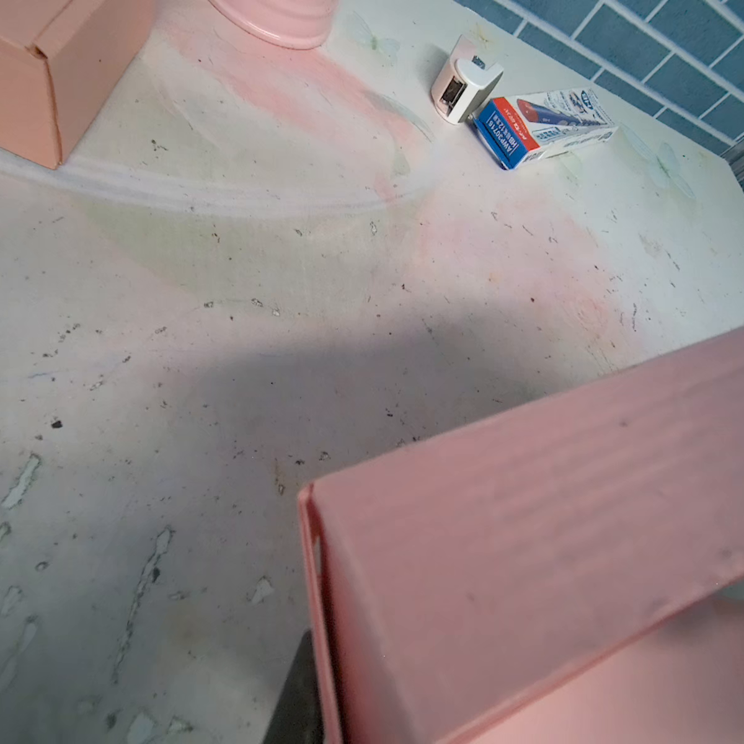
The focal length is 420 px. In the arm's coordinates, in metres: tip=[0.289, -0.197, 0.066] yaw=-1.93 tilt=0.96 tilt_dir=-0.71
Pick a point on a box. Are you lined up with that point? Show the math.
Box: pixel (531, 128)
Where the gripper would land if lowered vertically: (258, 635)
Offset right in the image ~ 0.189 m
Offset up in the image ~ 0.327 m
Image right, in the arm's axes = (cos(yaw), sin(yaw)) = (cos(-1.93), sin(-1.93)) = (-0.352, -0.936)
Image up, in the arm's axes = (-sin(yaw), cos(yaw)) = (0.936, -0.352)
Move = offset right * image right + offset up * image up = 0.189 * (-0.352, -0.936) + 0.327 * (0.936, -0.352) = (0.240, -0.292) m
New position = tip + move = (0.289, -0.197) + (0.240, -0.292) = (0.529, -0.489) m
Length of the move = sqrt(0.240**2 + (-0.292)**2) = 0.378 m
Lined up (within 0.02 m)? 0.378 >= 0.02, so no
